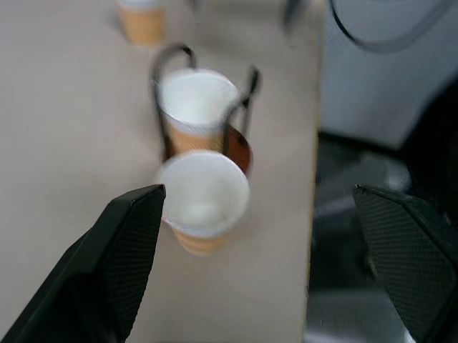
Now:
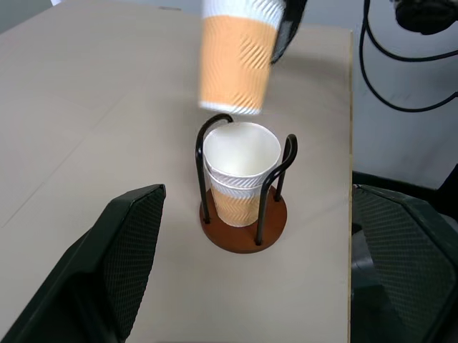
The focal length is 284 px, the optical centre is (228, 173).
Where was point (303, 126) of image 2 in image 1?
[270, 71]
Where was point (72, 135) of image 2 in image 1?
[16, 78]
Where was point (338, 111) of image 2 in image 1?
[307, 57]
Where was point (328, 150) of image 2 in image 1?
[294, 96]
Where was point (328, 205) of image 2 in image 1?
[293, 150]
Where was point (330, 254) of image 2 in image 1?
[293, 196]
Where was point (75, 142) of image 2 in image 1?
[20, 86]
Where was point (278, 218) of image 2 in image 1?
[243, 162]
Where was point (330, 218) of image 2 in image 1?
[295, 162]
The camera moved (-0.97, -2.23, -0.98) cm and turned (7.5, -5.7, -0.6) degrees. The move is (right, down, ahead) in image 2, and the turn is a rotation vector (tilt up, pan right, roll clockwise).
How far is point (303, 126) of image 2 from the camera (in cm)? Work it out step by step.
Match in image 1: (270, 71)
Lens distortion: small
Without the rotation = (270, 71) rotated by (-7.5, 5.7, 0.6) degrees = (298, 110)
Parallax in y = 110 - 126 = -16 px
Pixels from centre = 110 - 173 = -63 px
Depth = (focal length × move down - pixels from centre × move ahead) / parallax = (284 × (-2.23) - (-63) × (-0.98)) / (-16) = (-633.32 - 61.74) / (-16) = -695.06 / (-16) = 43.4 cm
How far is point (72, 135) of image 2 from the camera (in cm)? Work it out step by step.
Match in image 1: (16, 78)
Lens distortion: too large to triangulate
Depth ≈ 43.3 cm
